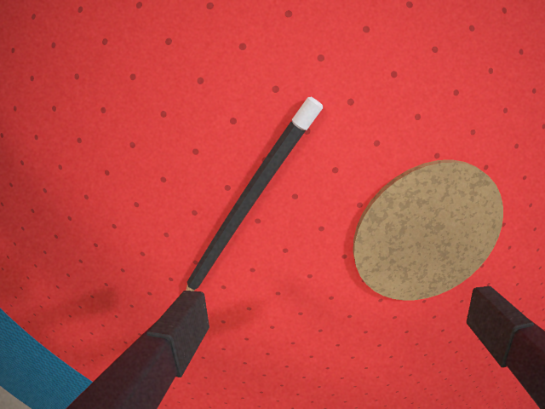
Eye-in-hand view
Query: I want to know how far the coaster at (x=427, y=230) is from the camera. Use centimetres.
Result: About 16.1 centimetres.
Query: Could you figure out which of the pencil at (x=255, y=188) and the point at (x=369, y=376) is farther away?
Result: The point at (x=369, y=376).
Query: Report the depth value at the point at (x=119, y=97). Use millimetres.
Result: About 136 millimetres.
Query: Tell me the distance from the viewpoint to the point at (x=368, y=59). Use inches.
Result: About 4.9 inches.
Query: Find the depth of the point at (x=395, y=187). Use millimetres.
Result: About 150 millimetres.
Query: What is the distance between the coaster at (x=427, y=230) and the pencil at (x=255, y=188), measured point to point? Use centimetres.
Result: About 9.9 centimetres.
